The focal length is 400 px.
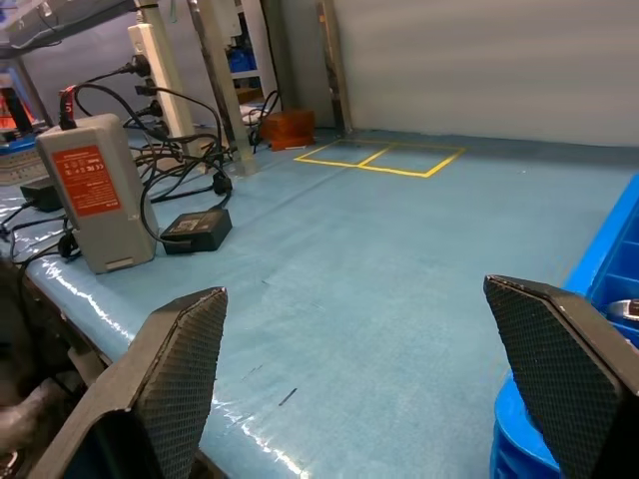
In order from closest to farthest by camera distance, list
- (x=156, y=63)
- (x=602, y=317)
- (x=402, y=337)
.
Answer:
(x=602, y=317) → (x=402, y=337) → (x=156, y=63)

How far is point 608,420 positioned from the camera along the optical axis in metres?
0.062

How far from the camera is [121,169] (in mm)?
512

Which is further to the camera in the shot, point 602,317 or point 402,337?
point 402,337

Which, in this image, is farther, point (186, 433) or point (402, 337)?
point (402, 337)

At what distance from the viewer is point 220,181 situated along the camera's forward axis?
0.776 metres

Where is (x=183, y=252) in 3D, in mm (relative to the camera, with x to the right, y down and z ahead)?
(-202, 15, 573)

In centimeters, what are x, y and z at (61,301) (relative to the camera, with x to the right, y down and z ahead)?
(-34.2, 7.7, 51.5)

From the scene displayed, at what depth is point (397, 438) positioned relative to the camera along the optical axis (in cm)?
27.9

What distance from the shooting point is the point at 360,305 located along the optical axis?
412mm

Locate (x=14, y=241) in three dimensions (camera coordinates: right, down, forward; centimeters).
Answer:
(-56.4, -0.2, 71.7)

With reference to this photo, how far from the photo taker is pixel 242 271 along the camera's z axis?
0.505 m

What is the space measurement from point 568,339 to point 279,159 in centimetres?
90.1

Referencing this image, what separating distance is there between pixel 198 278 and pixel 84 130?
0.745ft

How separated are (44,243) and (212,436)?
0.577m

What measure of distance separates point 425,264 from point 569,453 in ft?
1.300

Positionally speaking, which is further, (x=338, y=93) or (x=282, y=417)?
(x=338, y=93)

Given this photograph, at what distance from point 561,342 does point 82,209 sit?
56.6 centimetres

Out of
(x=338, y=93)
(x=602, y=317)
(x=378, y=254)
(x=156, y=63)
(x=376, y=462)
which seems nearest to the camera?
(x=602, y=317)

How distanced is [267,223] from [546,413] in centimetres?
56.6

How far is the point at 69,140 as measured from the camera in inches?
18.71

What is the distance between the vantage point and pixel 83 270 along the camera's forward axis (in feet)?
1.878

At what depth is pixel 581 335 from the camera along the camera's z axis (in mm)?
70
